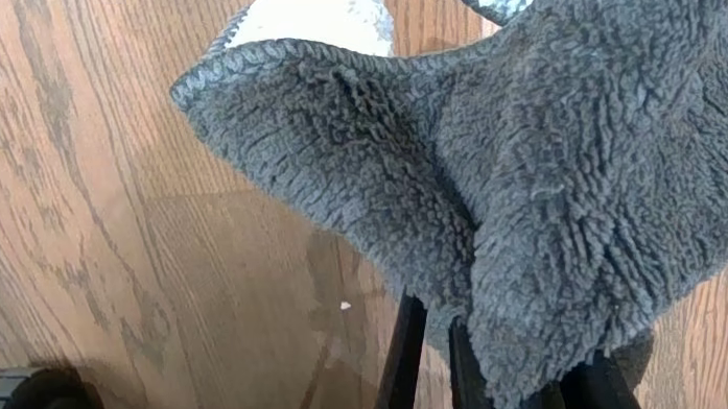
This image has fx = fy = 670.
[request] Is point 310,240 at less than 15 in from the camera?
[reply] No.
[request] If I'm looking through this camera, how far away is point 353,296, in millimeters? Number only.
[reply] 500
